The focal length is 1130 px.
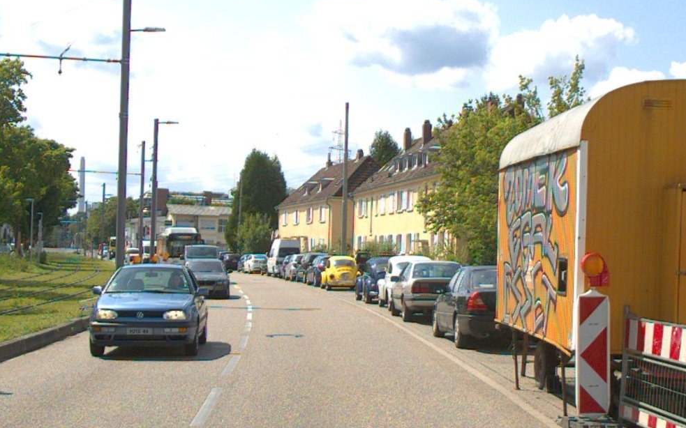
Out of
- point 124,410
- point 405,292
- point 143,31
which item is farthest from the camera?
point 143,31

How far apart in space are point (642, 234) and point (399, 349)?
28.9 ft

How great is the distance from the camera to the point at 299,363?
1613 centimetres

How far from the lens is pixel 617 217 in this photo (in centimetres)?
1024

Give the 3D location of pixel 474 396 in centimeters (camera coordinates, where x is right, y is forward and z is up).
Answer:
(146, 1248, -194)

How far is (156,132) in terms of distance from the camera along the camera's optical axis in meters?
64.7

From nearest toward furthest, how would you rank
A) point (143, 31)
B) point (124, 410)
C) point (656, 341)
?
1. point (656, 341)
2. point (124, 410)
3. point (143, 31)

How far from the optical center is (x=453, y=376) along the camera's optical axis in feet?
47.5

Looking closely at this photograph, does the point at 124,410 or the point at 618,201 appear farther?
the point at 124,410

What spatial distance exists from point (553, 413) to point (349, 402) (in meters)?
2.19

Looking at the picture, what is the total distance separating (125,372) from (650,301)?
732 cm

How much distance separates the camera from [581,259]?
33.3 feet

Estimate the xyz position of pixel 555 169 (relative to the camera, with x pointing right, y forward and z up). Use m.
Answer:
(2.04, 10.80, 0.41)

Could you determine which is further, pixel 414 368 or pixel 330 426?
pixel 414 368

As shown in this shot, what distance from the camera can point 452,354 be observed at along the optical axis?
17958 millimetres

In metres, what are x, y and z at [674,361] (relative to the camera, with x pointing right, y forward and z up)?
(2.70, 9.11, -1.15)

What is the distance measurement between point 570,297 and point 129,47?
96.6 ft

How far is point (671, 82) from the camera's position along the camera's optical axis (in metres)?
10.2

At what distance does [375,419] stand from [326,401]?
1428mm

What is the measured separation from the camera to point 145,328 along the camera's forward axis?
17629mm

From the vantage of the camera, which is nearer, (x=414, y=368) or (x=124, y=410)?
(x=124, y=410)

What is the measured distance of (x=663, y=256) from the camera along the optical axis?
10.2m

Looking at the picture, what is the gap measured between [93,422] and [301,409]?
211cm
